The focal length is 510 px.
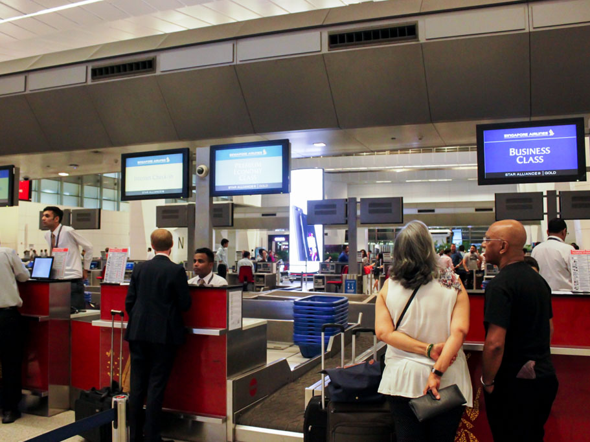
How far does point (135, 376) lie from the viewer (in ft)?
12.3

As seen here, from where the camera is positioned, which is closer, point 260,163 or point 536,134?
point 536,134

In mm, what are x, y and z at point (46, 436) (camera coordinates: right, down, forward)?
(-1291, 1120, 2613)

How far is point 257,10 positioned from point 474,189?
65.6 ft

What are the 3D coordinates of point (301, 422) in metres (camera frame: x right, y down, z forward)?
(0.05, 1.53, 3.84)

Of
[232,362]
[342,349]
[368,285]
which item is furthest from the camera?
[368,285]

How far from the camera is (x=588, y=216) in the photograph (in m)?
9.03

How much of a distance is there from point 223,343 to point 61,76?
17.8 feet

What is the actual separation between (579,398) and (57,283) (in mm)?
4432

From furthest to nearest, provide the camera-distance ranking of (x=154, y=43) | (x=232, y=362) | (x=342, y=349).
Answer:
(x=154, y=43) > (x=232, y=362) > (x=342, y=349)

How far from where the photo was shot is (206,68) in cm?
665

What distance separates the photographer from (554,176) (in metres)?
4.66

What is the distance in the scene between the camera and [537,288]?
94.2 inches

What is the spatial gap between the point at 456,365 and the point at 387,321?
0.36m

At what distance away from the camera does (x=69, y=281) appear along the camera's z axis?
504cm

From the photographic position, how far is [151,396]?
371 cm

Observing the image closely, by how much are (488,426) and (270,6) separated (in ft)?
24.3

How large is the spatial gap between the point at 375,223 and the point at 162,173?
16.4 feet

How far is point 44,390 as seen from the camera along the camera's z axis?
186 inches

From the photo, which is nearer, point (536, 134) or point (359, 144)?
point (536, 134)

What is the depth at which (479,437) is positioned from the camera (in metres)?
3.12

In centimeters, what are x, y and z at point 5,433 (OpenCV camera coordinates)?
(-241, 178, 419)
